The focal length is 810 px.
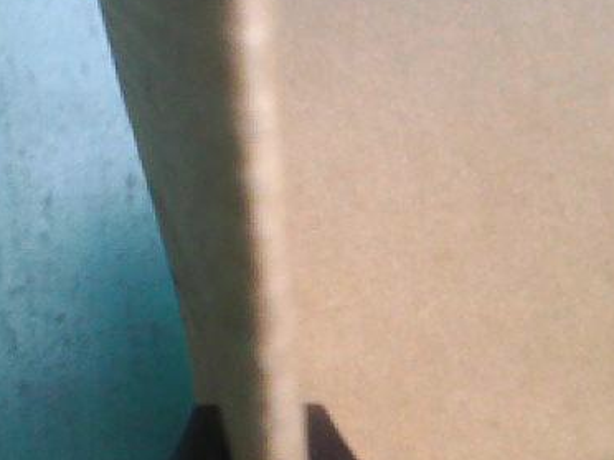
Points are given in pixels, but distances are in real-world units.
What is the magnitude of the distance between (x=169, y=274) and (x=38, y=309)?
2.01 inches

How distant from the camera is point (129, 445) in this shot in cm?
30.2

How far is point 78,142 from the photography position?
319mm

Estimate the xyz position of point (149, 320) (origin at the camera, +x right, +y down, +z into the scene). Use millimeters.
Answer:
(-61, 35, 313)

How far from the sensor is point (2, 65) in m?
0.316

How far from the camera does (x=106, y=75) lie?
0.328 meters

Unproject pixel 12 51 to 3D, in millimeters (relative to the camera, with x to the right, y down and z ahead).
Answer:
(-116, -70, 319)

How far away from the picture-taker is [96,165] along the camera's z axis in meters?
0.320

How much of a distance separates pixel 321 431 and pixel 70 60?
0.845ft

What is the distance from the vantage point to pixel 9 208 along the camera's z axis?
306 mm

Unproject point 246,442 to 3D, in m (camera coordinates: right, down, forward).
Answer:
(-0.007, 0.026, 0.100)

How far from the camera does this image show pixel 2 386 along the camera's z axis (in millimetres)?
292

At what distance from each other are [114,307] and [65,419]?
4.5 cm

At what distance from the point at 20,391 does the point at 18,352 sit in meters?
0.015

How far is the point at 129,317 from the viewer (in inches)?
12.25

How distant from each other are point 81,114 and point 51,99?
0.042 ft

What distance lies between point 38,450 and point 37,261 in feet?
0.231

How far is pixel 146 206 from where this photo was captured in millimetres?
322
